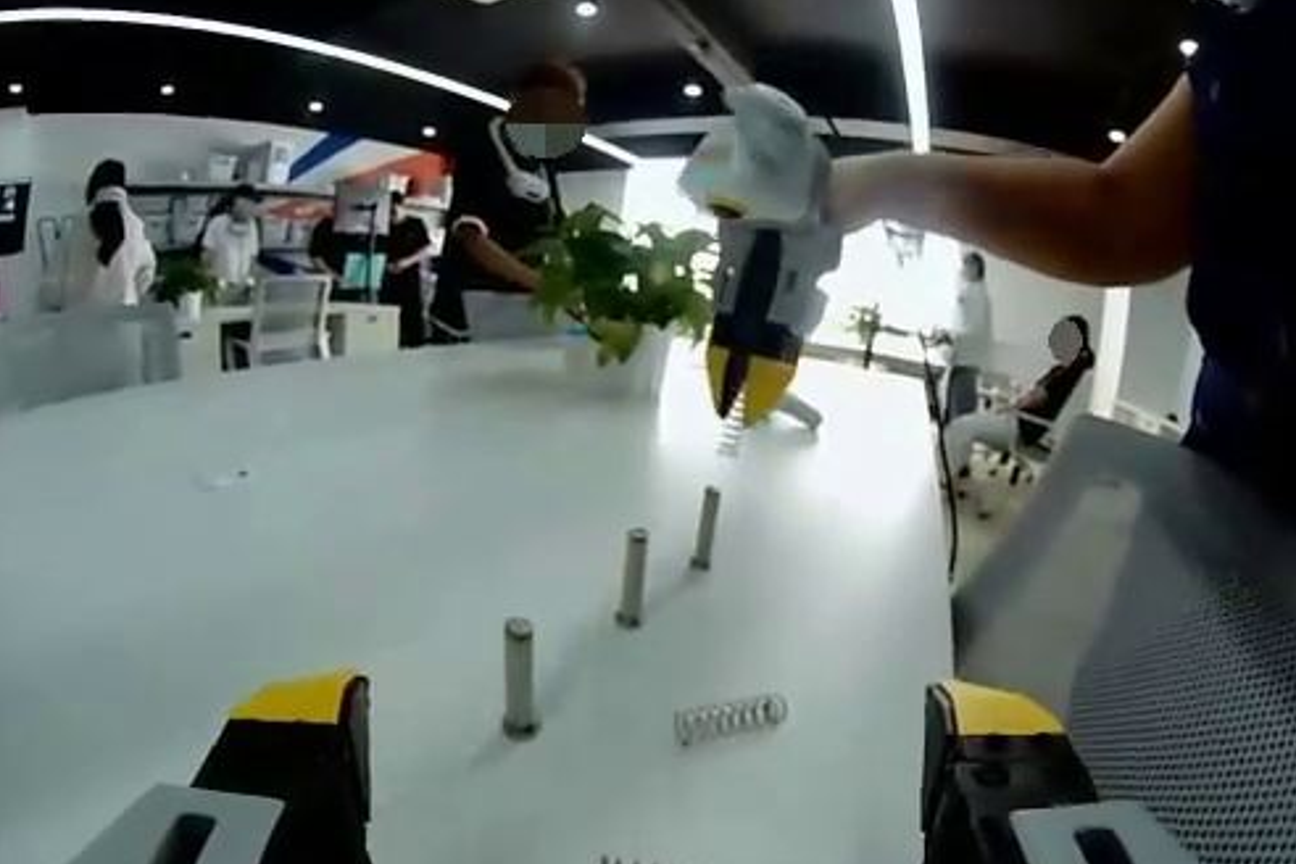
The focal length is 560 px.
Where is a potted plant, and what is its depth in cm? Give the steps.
Pixel: (628, 288)
Opposite edges: (603, 369), (635, 230)
Size in pixels = sqrt((635 - 603)^2 + (369 - 230)^2) = 143 px
Real size ≈ 23.6 cm
Depth = focal length * real size / size in pixels = 560 * 23.6 / 143 = 92.4 cm
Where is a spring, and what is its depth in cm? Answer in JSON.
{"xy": [752, 712], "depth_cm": 24.6}
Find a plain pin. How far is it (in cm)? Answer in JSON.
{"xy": [628, 612], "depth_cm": 30.8}
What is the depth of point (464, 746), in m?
0.201
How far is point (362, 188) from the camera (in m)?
3.296
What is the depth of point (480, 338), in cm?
155.1
